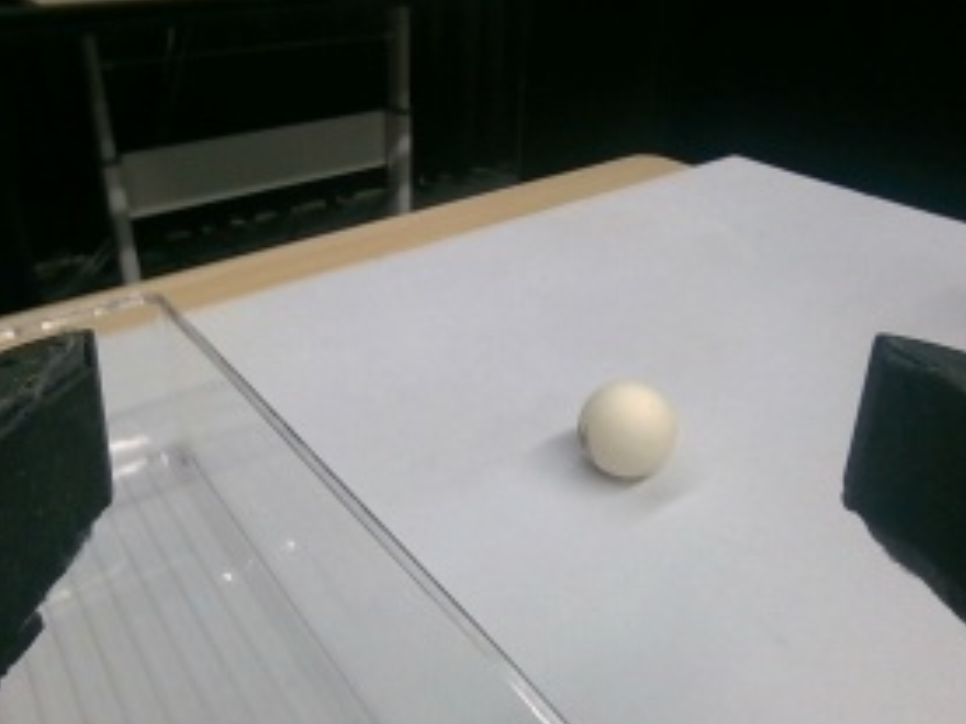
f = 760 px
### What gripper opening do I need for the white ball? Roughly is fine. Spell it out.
thirty-nine millimetres

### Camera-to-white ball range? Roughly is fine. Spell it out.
three hundred seven millimetres

